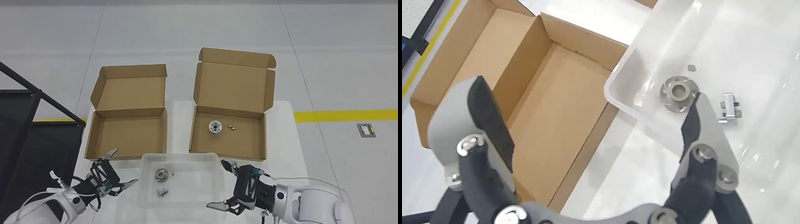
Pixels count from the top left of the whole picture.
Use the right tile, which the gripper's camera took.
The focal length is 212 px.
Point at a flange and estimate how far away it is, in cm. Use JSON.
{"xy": [677, 88], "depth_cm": 30.3}
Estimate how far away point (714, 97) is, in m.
0.295
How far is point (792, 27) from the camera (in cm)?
27.5
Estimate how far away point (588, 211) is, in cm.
32.3
